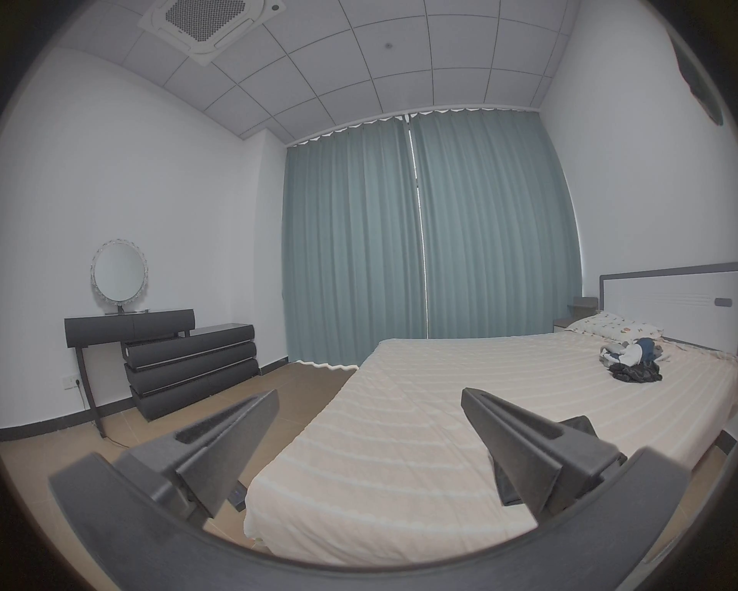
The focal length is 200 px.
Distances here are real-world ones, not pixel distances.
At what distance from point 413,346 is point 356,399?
2.622ft

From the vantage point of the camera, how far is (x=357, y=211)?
6.663 feet

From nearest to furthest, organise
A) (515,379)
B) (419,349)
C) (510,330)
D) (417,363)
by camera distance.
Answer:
1. (515,379)
2. (417,363)
3. (419,349)
4. (510,330)

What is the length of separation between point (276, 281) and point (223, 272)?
59.8 centimetres

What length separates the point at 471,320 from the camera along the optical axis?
1.760 m

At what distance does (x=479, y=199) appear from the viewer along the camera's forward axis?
168.6 cm

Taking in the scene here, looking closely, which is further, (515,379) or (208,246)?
(208,246)

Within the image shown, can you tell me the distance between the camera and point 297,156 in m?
2.243

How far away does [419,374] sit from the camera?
2.865ft

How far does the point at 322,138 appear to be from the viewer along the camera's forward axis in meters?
2.142

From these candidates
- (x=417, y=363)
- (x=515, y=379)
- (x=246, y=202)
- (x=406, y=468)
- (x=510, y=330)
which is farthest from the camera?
(x=246, y=202)

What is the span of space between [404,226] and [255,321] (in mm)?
1788

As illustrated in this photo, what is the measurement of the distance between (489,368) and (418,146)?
86.68 inches

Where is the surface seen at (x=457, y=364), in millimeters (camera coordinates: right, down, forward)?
(464, 358, 958)

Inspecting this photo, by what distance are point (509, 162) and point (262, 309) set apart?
3.043m

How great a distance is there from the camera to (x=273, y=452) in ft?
2.820

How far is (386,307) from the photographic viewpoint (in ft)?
6.483

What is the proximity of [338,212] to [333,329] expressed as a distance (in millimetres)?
1284

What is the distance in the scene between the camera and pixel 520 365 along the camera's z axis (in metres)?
0.817

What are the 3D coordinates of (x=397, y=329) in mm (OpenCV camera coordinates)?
(288, 330, 1952)

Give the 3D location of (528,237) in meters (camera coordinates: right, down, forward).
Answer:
(1.549, -0.566, 1.565)

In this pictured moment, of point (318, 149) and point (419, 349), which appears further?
point (318, 149)
